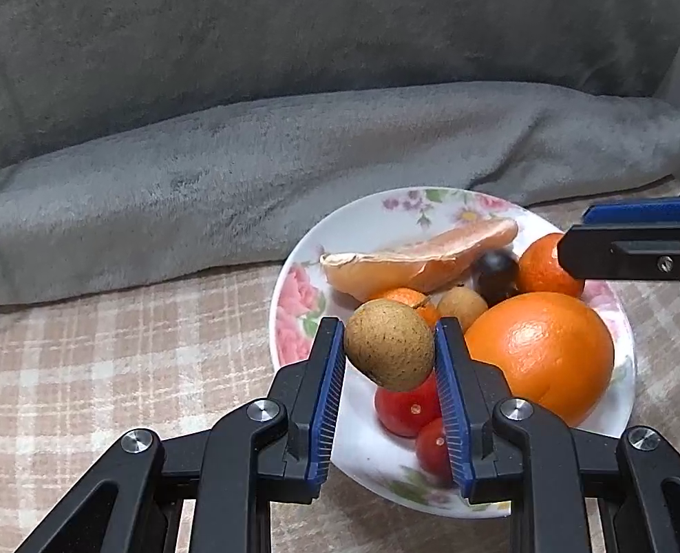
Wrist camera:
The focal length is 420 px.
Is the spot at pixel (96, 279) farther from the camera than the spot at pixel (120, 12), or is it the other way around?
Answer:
The spot at pixel (96, 279).
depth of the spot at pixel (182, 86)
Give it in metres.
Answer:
0.201 m.
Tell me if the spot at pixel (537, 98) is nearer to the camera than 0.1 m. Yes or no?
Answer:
No.
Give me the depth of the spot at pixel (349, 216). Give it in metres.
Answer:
0.225 m.
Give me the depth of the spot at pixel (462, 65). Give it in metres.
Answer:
0.241 m.
